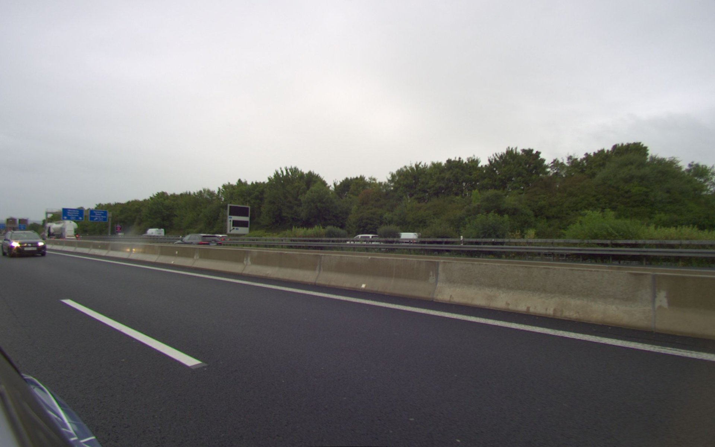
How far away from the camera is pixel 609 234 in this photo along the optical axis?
1892 cm

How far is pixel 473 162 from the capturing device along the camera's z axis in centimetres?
5701

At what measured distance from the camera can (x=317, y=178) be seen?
72009mm

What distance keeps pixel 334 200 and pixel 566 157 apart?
35000 mm

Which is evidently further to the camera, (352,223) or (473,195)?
(352,223)

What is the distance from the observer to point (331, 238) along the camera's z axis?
33.0 metres

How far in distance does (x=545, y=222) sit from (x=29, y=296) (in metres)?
43.5

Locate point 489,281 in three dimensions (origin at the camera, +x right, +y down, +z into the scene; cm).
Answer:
(258, 107, 694)

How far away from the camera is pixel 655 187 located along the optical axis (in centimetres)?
3775

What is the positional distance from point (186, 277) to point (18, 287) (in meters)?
4.19

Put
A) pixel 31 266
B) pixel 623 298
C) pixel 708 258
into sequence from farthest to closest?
pixel 708 258 > pixel 31 266 > pixel 623 298

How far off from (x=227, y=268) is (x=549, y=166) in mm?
50583

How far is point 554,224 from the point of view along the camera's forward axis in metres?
40.3

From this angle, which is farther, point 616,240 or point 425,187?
point 425,187

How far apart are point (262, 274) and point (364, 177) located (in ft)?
203

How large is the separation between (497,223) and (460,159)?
111ft

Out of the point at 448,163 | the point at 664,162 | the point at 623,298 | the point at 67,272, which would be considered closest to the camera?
the point at 623,298

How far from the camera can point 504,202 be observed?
42.8m

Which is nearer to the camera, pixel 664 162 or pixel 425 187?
pixel 664 162

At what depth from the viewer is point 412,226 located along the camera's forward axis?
5093 cm

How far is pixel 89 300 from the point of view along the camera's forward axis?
8.05m

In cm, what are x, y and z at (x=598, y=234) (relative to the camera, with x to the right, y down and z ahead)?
(1266, 58, 1903)

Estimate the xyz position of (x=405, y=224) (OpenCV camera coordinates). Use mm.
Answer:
(7630, 313, 52706)
